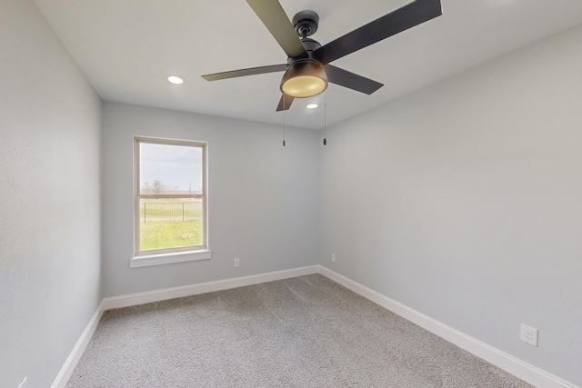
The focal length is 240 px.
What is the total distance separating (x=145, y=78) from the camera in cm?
230

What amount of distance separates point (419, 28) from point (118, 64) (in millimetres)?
2362

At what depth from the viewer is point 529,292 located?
1786 millimetres

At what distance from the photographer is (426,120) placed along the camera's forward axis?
2.48 m

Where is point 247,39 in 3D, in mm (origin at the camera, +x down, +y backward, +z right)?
(-1104, -1728, -308)

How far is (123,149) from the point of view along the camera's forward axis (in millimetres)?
2912

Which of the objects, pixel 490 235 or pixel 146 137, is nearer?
pixel 490 235

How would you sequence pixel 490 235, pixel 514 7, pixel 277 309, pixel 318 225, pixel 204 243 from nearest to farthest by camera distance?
pixel 514 7, pixel 490 235, pixel 277 309, pixel 204 243, pixel 318 225

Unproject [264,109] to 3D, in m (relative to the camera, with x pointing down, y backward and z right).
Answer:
(-1.10, -3.13, -0.35)

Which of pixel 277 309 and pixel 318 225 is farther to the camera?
pixel 318 225

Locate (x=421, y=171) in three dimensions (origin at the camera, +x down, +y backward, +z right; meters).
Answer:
(-0.24, -2.55, 1.37)

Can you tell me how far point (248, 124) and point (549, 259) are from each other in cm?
344

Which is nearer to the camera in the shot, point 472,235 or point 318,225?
point 472,235

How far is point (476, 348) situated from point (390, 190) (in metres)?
1.64

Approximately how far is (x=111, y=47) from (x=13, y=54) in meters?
0.73

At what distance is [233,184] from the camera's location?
3.51 m

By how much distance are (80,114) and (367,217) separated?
3222 mm

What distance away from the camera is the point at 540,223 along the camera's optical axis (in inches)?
68.2

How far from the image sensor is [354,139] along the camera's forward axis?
11.2 feet

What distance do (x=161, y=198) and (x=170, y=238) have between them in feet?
1.82

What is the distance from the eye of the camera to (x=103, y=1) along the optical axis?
1399mm

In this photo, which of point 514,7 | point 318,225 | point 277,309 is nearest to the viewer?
point 514,7

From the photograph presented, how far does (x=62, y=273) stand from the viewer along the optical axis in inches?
68.9
